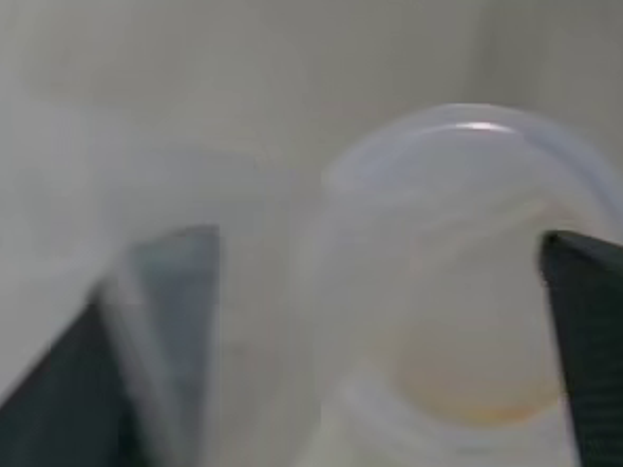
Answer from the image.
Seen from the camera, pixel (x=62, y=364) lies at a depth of 71 mm.
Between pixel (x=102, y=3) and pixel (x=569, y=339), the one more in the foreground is pixel (x=569, y=339).
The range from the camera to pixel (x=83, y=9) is 297 mm.
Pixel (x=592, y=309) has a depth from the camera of 88 mm.
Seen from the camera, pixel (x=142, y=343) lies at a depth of 73 mm.
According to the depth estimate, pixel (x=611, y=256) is 89 mm from the camera.
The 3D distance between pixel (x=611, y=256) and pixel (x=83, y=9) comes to 251 mm.
